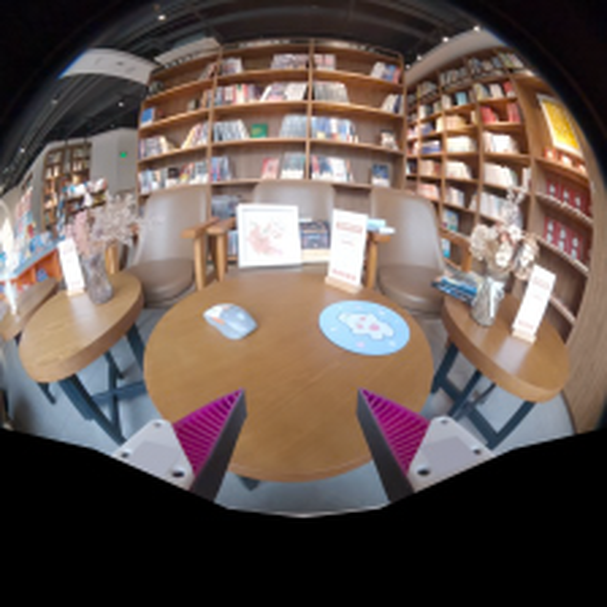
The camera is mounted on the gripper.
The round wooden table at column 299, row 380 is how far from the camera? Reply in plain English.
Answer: The round wooden table at column 299, row 380 has a depth from the camera of 364 mm.
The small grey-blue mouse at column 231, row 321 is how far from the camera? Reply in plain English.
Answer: The small grey-blue mouse at column 231, row 321 has a depth from the camera of 449 mm.
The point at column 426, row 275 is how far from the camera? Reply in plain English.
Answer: The point at column 426, row 275 has a depth from the camera of 1102 mm.
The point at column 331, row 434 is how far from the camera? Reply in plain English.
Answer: The point at column 331, row 434 has a depth from the camera of 277 mm.
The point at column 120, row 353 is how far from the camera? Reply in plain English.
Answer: The point at column 120, row 353 has a depth from the camera of 1019 mm.
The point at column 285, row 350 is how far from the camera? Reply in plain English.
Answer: The point at column 285, row 350 has a depth from the camera of 428 mm.
